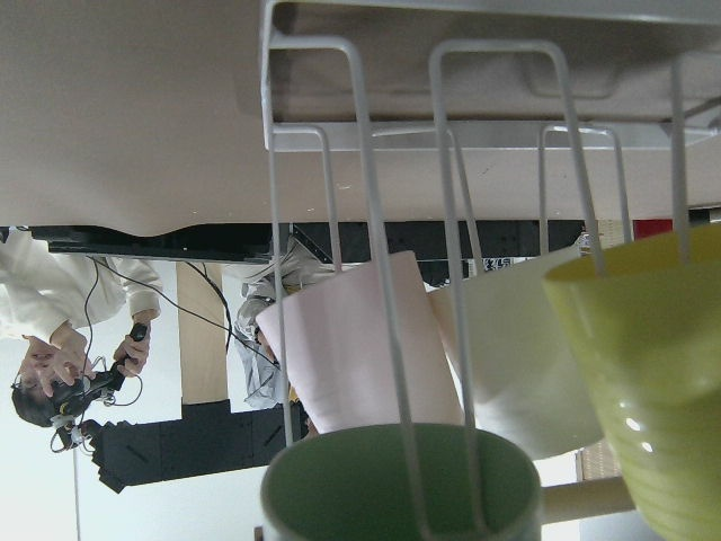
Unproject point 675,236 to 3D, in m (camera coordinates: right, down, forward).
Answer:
(0.114, -0.014, 0.189)

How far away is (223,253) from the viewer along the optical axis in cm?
59.8

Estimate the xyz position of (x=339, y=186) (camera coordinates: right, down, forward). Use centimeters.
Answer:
(-1.7, -6.7, 40.4)

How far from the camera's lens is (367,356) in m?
0.198

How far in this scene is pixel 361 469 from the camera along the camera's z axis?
17.0 cm

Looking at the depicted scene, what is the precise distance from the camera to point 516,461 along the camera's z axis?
144mm

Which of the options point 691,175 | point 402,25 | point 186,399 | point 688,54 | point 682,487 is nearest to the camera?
point 682,487

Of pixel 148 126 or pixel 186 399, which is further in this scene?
pixel 186 399

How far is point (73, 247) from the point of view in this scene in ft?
1.760

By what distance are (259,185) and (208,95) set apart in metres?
0.170

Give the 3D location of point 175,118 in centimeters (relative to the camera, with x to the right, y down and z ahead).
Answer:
(-8.6, -7.1, 24.1)

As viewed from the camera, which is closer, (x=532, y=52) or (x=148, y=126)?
(x=532, y=52)

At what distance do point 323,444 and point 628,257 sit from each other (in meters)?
0.127

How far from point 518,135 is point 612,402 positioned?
0.160 metres

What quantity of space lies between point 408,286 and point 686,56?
13.4 cm

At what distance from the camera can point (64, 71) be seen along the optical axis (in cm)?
18.7

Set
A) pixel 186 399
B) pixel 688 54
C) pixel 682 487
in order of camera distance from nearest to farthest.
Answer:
1. pixel 682 487
2. pixel 688 54
3. pixel 186 399

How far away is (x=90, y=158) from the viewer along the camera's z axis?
0.960 feet

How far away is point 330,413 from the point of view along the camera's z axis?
0.205 m

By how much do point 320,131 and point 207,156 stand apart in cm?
8.9

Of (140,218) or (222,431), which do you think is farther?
(222,431)

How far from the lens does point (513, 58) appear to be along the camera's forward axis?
197 millimetres

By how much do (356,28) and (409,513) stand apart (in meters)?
0.157
